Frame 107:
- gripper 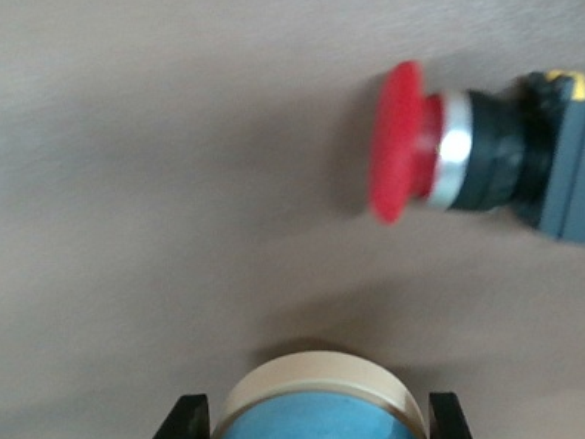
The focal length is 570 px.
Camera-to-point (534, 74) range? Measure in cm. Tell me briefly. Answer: Estimated at 13.7 centimeters.
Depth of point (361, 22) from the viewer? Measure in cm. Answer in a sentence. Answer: The depth is 14.5 centimeters.
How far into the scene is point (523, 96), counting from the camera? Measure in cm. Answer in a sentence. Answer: I'd estimate 14.4 centimeters.
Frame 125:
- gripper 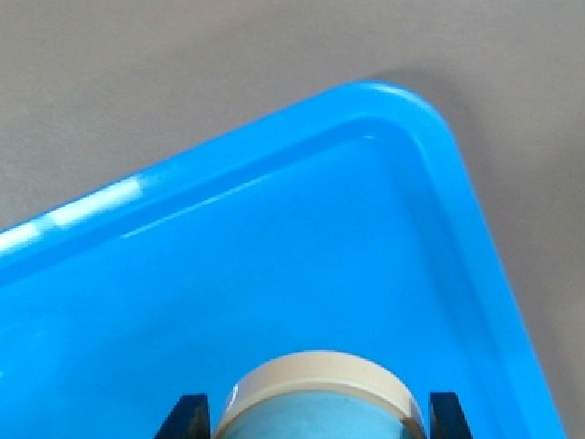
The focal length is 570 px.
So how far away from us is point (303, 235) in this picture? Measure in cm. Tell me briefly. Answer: Roughly 26.5 centimeters.
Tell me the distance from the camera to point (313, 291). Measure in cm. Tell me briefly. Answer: Depth: 27.1 centimeters.
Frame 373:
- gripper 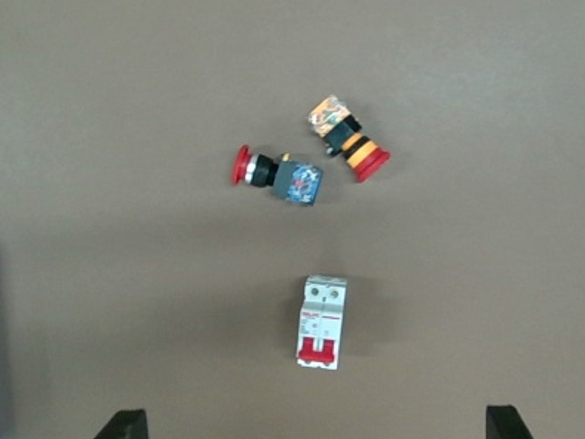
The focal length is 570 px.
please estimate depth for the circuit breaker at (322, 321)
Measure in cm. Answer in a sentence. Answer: It's about 48.8 centimeters away.
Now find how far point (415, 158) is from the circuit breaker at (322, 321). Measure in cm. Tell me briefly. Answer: Approximately 17.1 centimeters.
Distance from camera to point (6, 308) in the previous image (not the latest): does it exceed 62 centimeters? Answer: No.
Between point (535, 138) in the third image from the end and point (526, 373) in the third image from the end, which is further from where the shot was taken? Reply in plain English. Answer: Looks like point (526, 373) in the third image from the end.
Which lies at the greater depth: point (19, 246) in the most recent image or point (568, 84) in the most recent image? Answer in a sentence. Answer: I think point (19, 246) in the most recent image.
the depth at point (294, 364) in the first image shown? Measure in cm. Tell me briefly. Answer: Estimated at 15.0 centimeters.
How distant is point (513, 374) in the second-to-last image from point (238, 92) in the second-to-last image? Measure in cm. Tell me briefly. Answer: approx 17.4 centimeters
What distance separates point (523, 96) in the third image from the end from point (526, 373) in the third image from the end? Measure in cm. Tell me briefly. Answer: Close to 8.3 centimeters.
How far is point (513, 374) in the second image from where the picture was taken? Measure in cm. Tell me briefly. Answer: Approximately 24.2 centimeters.
